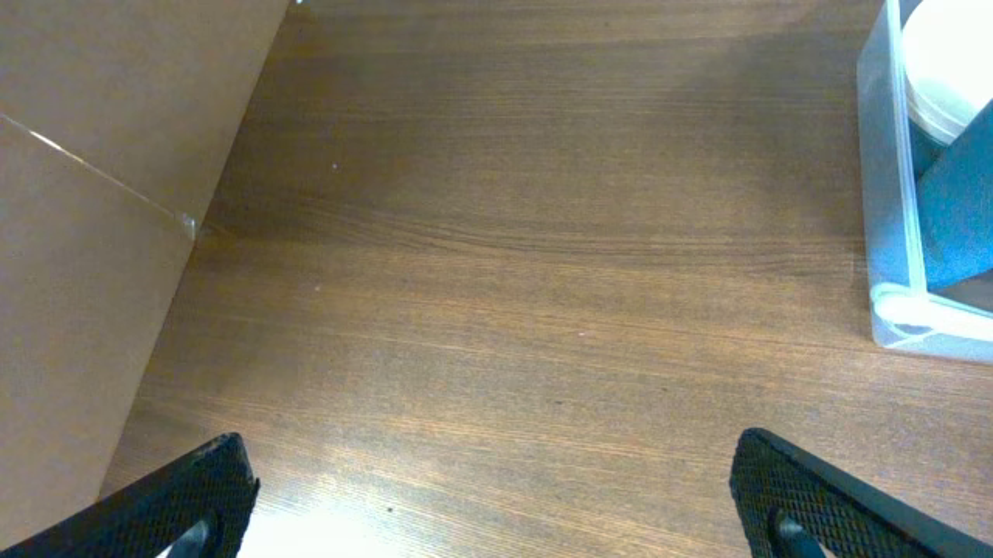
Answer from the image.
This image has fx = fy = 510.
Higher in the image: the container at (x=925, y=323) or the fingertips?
The container at (x=925, y=323) is higher in the image.
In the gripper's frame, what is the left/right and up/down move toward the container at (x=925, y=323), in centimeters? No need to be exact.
It's 27 cm right and 9 cm down in the gripper's frame.
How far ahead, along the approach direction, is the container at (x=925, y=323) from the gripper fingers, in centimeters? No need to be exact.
About 21 cm along the axis.
